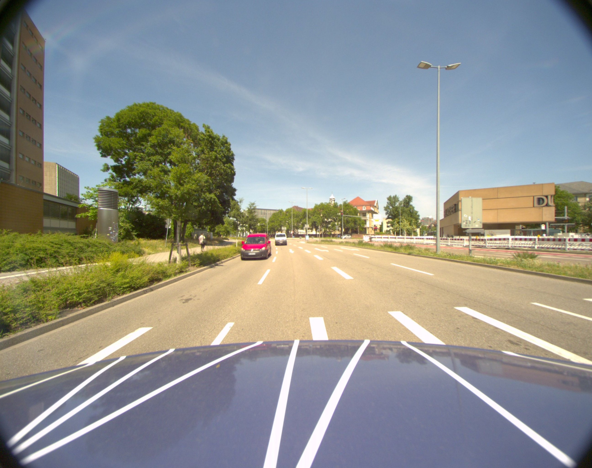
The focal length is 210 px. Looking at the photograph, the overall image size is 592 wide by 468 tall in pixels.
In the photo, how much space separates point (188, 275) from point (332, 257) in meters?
9.16

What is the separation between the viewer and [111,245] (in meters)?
12.4

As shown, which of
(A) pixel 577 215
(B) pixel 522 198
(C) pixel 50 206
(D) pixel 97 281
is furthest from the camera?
(A) pixel 577 215

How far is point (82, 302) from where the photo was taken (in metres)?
4.34

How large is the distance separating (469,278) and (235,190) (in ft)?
95.4

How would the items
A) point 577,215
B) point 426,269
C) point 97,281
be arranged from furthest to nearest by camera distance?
point 577,215 > point 426,269 > point 97,281

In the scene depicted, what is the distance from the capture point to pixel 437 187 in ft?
43.2

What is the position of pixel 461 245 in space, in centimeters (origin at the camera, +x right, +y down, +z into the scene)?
(1968, 109, 2489)

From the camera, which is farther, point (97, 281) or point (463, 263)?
point (463, 263)

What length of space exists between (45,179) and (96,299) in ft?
183

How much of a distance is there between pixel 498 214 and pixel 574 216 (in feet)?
275

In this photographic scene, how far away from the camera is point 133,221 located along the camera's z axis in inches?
1303

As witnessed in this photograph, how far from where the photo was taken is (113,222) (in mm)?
12668

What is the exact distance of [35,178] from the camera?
36.3 m

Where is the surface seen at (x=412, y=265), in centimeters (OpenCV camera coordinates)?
(572, 145, 1028)

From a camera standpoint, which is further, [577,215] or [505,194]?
[577,215]

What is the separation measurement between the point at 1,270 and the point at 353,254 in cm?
1821

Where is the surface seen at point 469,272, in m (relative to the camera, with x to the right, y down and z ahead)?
(6.90, 1.43, 8.32)

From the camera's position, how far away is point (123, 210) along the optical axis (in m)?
16.3

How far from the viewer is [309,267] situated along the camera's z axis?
10734 millimetres

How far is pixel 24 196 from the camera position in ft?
50.7

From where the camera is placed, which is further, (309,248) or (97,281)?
(309,248)

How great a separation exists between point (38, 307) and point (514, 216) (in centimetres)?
4009
